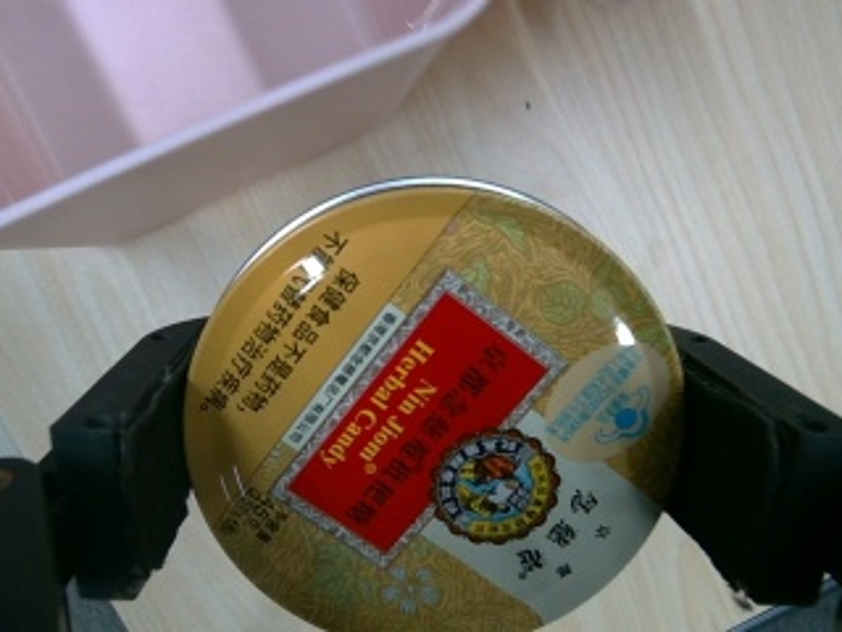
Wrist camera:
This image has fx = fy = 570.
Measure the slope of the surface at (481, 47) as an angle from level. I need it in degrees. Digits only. 0
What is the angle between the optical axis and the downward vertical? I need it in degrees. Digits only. 13
